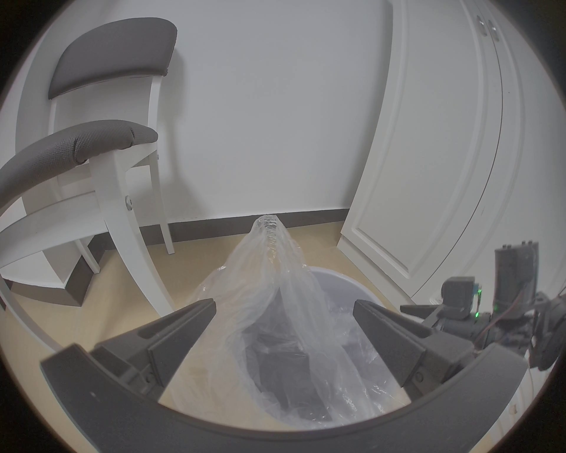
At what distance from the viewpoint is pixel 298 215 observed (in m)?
0.787

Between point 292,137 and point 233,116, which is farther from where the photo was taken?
point 292,137

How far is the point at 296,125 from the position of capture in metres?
0.526

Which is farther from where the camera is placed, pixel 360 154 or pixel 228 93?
pixel 360 154

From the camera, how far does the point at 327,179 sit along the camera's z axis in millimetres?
741

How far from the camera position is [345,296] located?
0.245m

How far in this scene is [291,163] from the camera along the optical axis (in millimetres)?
615

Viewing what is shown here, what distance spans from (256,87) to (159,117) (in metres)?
0.323

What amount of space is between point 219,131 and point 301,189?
42.6 centimetres

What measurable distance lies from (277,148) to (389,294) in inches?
27.94

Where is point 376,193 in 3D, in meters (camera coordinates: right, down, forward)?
(0.335, -0.123, 0.493)

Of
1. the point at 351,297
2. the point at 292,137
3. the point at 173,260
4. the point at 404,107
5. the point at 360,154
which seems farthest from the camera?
the point at 360,154

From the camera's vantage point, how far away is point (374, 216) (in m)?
0.514

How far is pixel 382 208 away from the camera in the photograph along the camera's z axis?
0.481 m

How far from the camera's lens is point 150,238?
1.631 ft

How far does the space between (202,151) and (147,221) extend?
33.6 centimetres

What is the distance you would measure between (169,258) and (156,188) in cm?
26.8

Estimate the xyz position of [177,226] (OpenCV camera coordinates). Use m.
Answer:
(-0.421, -0.004, 0.537)

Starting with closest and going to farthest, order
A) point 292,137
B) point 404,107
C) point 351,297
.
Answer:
point 351,297
point 404,107
point 292,137

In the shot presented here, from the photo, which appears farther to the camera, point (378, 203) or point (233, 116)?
point (378, 203)

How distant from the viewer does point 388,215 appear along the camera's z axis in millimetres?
460

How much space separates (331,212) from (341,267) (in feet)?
1.255

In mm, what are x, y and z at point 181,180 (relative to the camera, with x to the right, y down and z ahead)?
(-359, -165, 462)
